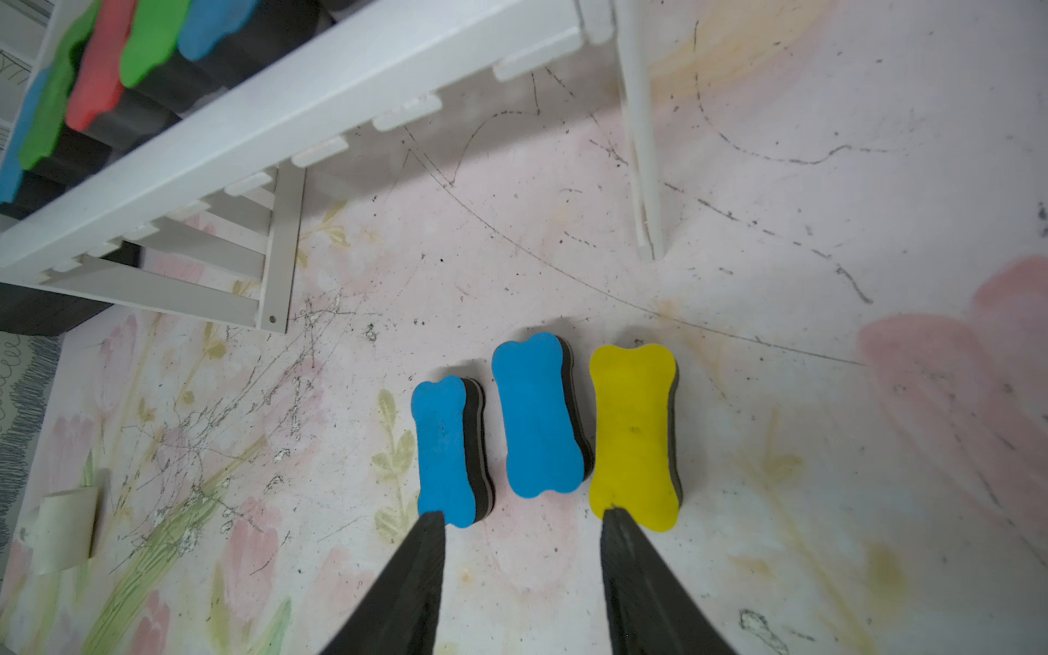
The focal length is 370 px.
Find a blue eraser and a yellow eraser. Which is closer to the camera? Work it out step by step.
Blue eraser: at (448, 447), depth ≈ 19.3 cm
Yellow eraser: at (632, 437), depth ≈ 15.6 cm
Compare the depths: 15.6 < 19.3
Closer: yellow eraser
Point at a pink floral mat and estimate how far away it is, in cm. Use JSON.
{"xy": [793, 227], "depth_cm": 16.6}
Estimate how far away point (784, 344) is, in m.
0.159
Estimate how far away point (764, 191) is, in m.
0.174
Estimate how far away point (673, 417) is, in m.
0.165
